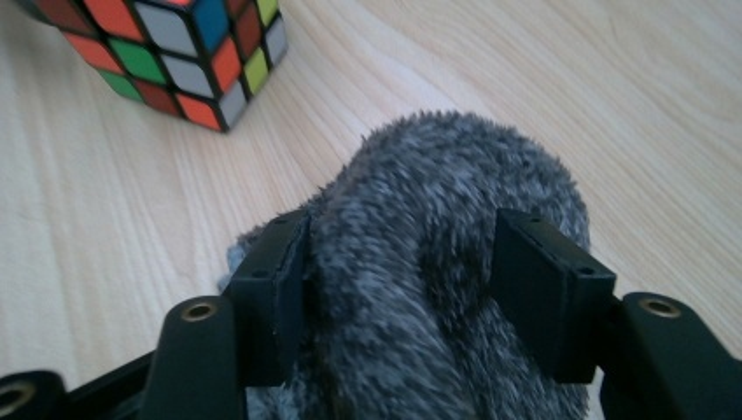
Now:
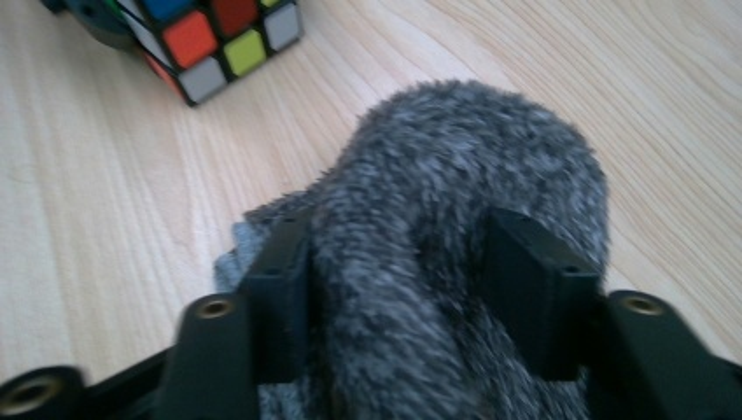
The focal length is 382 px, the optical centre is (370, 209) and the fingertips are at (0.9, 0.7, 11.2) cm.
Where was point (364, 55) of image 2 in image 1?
[355, 91]
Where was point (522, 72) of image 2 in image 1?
[504, 105]
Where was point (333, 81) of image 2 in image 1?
[326, 116]
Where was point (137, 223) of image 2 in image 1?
[142, 256]
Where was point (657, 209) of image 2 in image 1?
[633, 230]
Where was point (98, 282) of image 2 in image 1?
[105, 314]
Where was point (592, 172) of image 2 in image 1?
[576, 203]
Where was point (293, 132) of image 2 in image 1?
[289, 166]
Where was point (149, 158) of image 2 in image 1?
[153, 193]
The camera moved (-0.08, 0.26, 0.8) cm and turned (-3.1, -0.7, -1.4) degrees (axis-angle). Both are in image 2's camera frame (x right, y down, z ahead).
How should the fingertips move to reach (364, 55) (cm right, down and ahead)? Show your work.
Match in image 1: (355, 91)
Lens distortion: small
Corrected for the turn = (355, 91) rotated by (3.1, 0.7, 1.4) degrees = (363, 68)
Shift in y = 68 - 55 = 13 px
Pixels from centre = 68 - 209 = -141 px
Depth = (focal length * move down - pixels from centre * move ahead) / shift = (382 * 0.26 - (-141) * 0.8) / 13 = (99.32 - (-112.8)) / 13 = 212.12 / 13 = 16.3 cm
Right of the camera = (x - centre x) * depth / focal length = (364 - 370) * 16.3 / 382 = -0.3 cm
Down from the camera = (y - centre y) * depth / focal length = (55 - 209) * 16.3 / 382 = -6.6 cm
Offset = (right, down, depth) - fingertips = (-0.3, -6.6, 16.3) - (0.9, 0.7, 11.2) = (-1.2, -7.3, 5.1) cm
Between the fingers? no
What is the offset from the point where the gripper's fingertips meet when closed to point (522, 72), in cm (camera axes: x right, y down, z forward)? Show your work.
Match in image 1: (504, 105)
Lens distortion: small
Corrected for the turn = (504, 105) rotated by (3.1, 0.7, 1.4) degrees = (514, 85)
Shift in y = 85 - 72 = 13 px
Pixels from centre = 85 - 209 = -124 px
Depth = (focal length * move down - pixels from centre * move ahead) / shift = (382 * 0.26 - (-124) * 0.8) / 13 = (99.32 - (-99.2)) / 13 = 198.52 / 13 = 15.3 cm
Right of the camera = (x - centre x) * depth / focal length = (522 - 370) * 15.3 / 382 = 6.1 cm
Down from the camera = (y - centre y) * depth / focal length = (72 - 209) * 15.3 / 382 = -5.5 cm
Offset = (right, down, depth) - fingertips = (6.1, -5.5, 15.3) - (0.9, 0.7, 11.2) = (5.2, -6.2, 4.1) cm
Between the fingers? no
